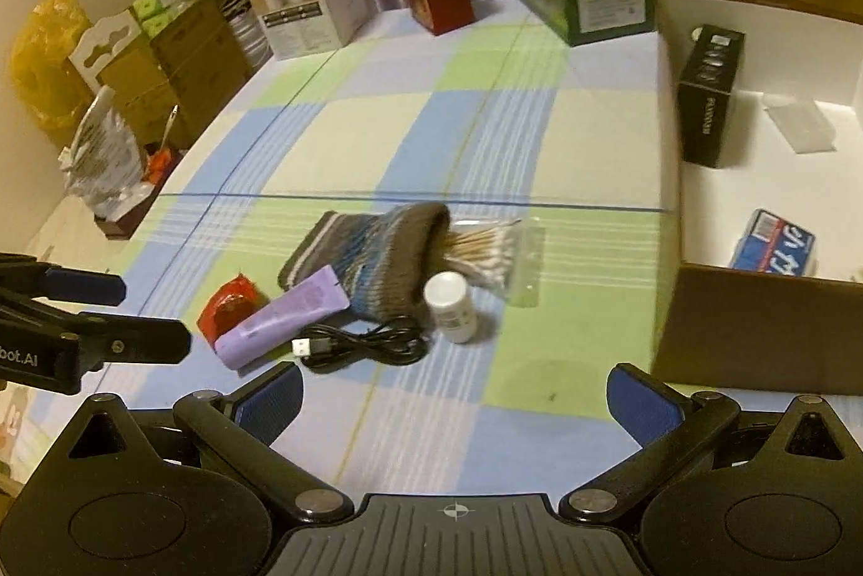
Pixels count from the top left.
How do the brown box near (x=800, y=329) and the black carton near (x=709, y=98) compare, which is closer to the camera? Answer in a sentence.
Of the brown box near (x=800, y=329) and the black carton near (x=709, y=98), the shallower in depth is the brown box.

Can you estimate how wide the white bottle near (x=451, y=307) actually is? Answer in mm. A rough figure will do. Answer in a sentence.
Side to side, the width of the white bottle near (x=451, y=307) is about 28 mm.

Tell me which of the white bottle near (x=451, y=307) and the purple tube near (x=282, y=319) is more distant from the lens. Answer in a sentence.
Given the white bottle near (x=451, y=307) and the purple tube near (x=282, y=319), the farther one from the lens is the purple tube.

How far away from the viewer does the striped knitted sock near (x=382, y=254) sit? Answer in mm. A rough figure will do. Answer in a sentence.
The striped knitted sock near (x=382, y=254) appears at a camera distance of 329 mm.

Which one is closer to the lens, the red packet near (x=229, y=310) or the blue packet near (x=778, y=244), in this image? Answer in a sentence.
Out of the red packet near (x=229, y=310) and the blue packet near (x=778, y=244), closest to the camera is the blue packet.

